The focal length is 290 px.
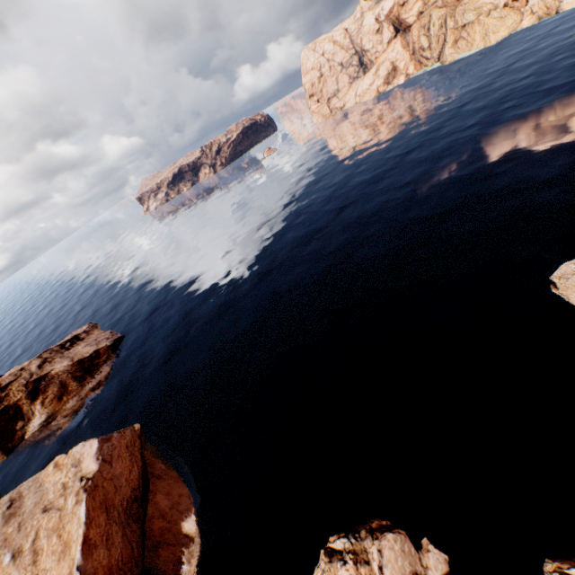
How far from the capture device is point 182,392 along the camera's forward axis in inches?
1491

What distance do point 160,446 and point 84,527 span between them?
1150 centimetres

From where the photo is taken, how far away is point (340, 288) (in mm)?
38250

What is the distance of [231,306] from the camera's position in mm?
48156

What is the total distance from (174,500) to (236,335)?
64.9 feet

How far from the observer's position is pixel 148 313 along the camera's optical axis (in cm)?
6266

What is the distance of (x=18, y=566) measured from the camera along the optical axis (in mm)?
22266

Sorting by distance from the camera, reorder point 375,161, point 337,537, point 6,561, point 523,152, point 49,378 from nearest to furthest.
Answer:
point 337,537, point 6,561, point 523,152, point 49,378, point 375,161

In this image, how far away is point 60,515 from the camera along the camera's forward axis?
2302cm

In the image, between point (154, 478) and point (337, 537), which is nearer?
point (337, 537)

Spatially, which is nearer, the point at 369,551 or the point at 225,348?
the point at 369,551

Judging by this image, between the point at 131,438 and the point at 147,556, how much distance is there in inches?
384

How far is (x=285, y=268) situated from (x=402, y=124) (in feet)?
186

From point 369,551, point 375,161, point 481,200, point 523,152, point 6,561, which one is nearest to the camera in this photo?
point 369,551

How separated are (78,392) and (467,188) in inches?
2833

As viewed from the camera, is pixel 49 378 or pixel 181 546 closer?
pixel 181 546

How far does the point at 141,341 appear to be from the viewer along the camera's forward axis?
5422cm

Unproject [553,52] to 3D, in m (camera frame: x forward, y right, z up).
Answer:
(63.16, 58.52, 51.61)

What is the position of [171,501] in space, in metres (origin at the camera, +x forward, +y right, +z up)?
(27.06, -10.95, -20.17)

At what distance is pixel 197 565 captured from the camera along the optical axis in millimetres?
22078

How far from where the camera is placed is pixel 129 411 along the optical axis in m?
40.3

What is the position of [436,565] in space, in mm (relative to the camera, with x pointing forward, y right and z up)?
(16188, 8372, -15656)

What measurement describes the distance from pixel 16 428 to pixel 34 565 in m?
36.5
